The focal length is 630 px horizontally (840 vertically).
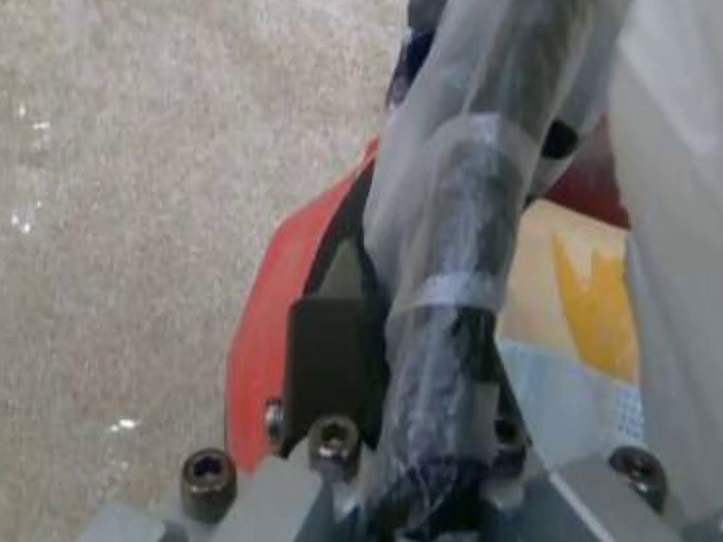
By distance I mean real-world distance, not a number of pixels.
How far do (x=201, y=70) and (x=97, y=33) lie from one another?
7.9cm

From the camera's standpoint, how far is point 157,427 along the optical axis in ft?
1.274

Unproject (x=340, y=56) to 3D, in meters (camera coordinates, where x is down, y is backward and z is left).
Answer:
(-0.144, -0.571, 0.020)

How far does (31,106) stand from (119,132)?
0.192ft

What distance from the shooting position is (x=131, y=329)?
1.312 ft

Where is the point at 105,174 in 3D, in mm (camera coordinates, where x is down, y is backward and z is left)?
(-50, -425, 177)

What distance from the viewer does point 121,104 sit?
44.8 centimetres

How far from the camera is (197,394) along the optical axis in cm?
40.7

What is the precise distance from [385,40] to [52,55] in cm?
30.2

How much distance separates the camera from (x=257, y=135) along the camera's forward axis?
1.630 ft

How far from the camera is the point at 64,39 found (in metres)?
0.442

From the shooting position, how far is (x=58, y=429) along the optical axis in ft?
1.184

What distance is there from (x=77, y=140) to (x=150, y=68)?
76 mm

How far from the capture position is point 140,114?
453 mm

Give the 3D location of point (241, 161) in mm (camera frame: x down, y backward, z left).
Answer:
(-63, -482, 93)

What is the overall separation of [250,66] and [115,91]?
11.4cm

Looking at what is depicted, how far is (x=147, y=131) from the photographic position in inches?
17.74
